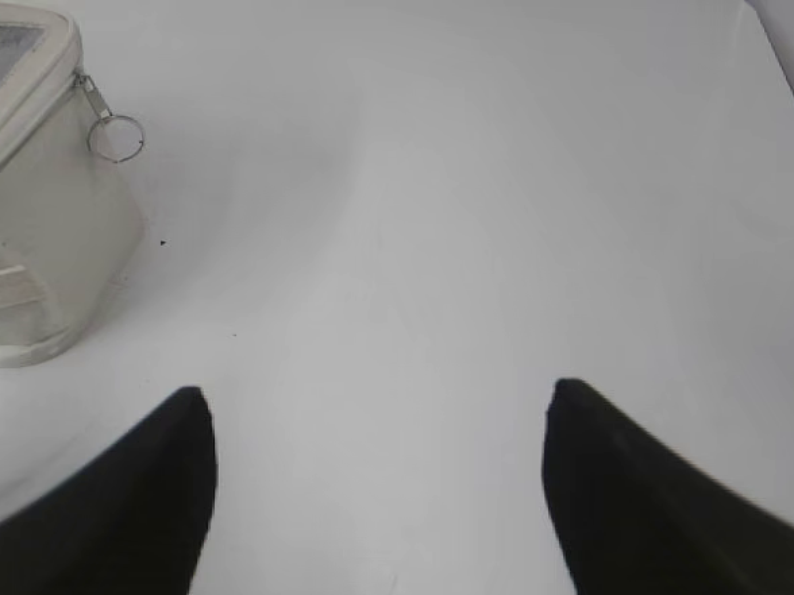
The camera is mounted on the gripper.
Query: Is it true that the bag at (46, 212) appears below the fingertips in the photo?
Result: No.
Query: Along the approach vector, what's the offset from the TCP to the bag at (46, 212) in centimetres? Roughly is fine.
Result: The bag at (46, 212) lies ahead of the gripper tips, along the gripper axis, by 22cm.
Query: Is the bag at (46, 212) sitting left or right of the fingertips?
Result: From the hand's current position, the bag at (46, 212) is to the left.
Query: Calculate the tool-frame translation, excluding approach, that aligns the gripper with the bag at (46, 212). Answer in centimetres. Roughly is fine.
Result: The alignment correction needed for the bag at (46, 212) in the gripper frame is 16cm left and 2cm down.
